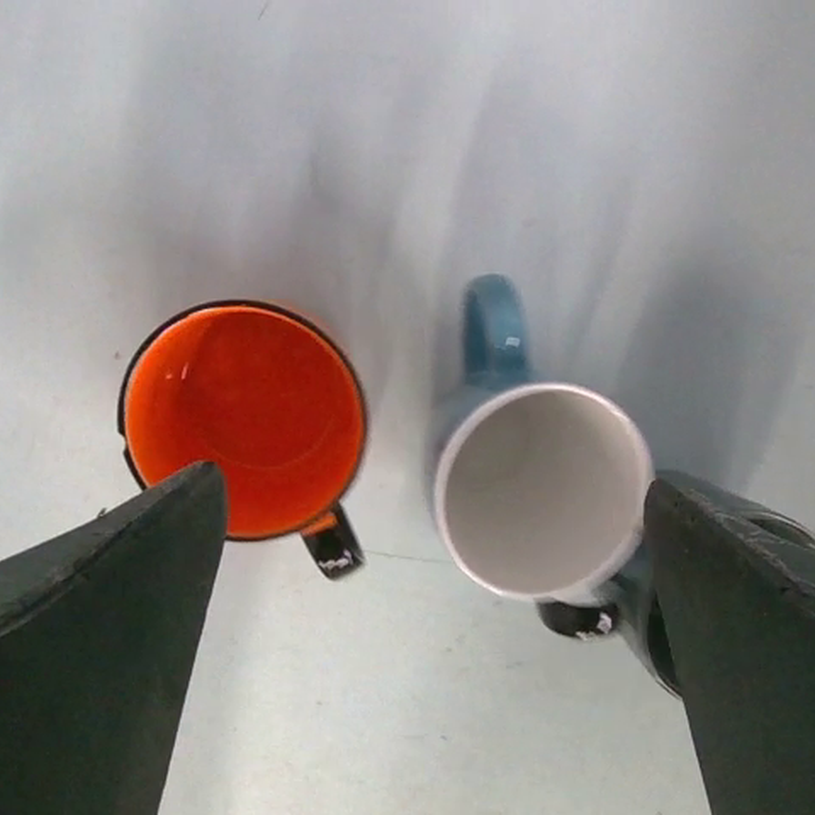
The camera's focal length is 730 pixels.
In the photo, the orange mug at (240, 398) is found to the left of the gripper.
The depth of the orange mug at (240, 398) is 33.4 cm.
